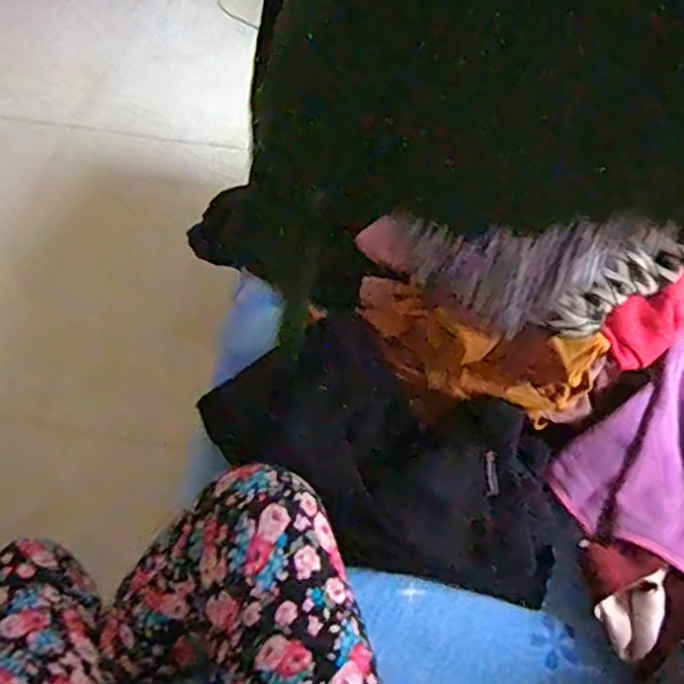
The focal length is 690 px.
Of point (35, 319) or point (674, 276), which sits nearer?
point (674, 276)

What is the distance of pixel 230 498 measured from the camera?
57.5 cm

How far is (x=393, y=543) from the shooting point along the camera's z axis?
715 mm

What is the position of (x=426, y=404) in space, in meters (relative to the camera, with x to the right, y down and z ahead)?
(0.093, 0.069, 0.757)

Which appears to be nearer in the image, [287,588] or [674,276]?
[287,588]

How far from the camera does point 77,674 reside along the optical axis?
60.5 centimetres

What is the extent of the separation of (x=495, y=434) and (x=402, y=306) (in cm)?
17.5

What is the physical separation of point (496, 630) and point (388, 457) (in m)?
0.202

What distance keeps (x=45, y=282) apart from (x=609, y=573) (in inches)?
55.02

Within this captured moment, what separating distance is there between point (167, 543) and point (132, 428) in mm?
971

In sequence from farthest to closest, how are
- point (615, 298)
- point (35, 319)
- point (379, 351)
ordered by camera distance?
point (35, 319), point (379, 351), point (615, 298)

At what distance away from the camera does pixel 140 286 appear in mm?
1648

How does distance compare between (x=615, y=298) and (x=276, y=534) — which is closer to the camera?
(x=276, y=534)

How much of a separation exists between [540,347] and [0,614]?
589mm

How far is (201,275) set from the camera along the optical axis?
1.647 m

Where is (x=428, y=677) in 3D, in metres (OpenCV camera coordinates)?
(0.083, 0.322, 0.657)

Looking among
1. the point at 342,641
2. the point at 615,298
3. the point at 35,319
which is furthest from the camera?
the point at 35,319

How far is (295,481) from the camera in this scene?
1.943ft

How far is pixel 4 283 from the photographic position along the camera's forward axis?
5.224 feet

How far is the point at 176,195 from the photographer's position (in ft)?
5.448

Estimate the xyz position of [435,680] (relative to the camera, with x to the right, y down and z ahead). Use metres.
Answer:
(0.089, 0.324, 0.656)

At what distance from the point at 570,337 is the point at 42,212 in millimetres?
1422

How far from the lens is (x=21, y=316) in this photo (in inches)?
62.29
